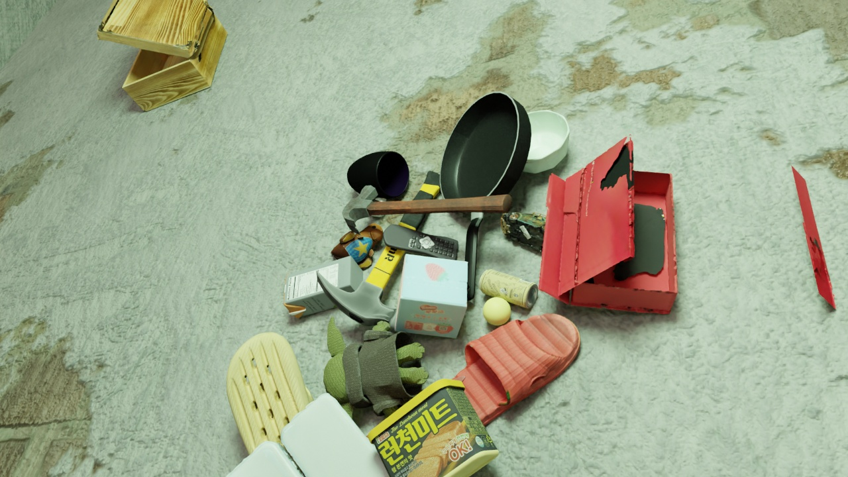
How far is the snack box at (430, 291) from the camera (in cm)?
87.5
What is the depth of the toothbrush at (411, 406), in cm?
81.3
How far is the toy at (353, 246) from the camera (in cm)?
106.7
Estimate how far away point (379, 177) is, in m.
1.08
